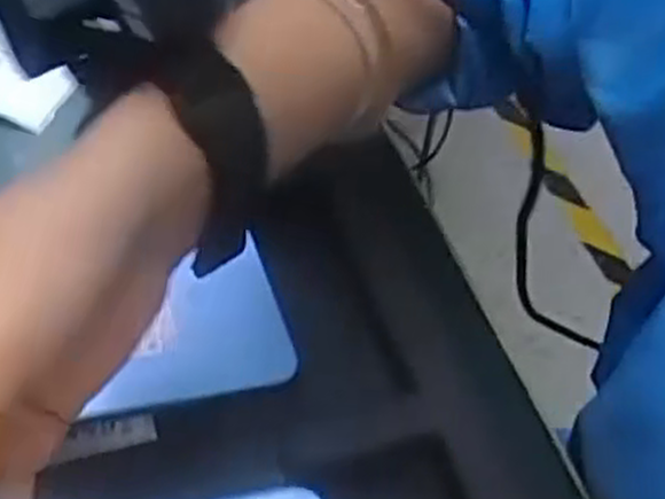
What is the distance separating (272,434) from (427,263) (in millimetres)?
105

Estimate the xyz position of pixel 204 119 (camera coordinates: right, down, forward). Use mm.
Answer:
(-35, -36, 246)

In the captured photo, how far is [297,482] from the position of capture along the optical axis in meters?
0.308

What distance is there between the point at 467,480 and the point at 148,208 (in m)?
0.144

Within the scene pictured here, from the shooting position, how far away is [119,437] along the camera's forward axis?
12.54 inches

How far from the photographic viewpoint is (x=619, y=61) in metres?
0.282

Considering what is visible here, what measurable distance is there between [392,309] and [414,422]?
0.162 feet

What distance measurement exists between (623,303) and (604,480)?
10.0 centimetres

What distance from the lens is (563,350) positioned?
4.580ft

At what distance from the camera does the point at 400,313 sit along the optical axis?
0.347 metres

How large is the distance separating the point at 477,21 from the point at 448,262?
0.371 ft

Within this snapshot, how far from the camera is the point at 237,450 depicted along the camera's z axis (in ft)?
1.036

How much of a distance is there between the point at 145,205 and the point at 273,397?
0.123 metres

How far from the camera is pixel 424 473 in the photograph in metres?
0.306

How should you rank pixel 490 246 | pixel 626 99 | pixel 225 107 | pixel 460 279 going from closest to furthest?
pixel 225 107 < pixel 626 99 < pixel 460 279 < pixel 490 246

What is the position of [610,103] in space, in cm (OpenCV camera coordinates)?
(8.5, -4.5, 28.8)

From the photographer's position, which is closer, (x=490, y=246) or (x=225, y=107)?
(x=225, y=107)

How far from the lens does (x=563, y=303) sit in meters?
1.379

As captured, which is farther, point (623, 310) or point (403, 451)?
point (623, 310)

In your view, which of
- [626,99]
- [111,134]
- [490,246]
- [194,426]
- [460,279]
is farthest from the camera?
[490,246]

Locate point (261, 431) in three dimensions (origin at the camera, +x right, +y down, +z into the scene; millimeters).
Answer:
(-25, 63, 318)

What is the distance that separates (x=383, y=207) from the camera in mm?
386
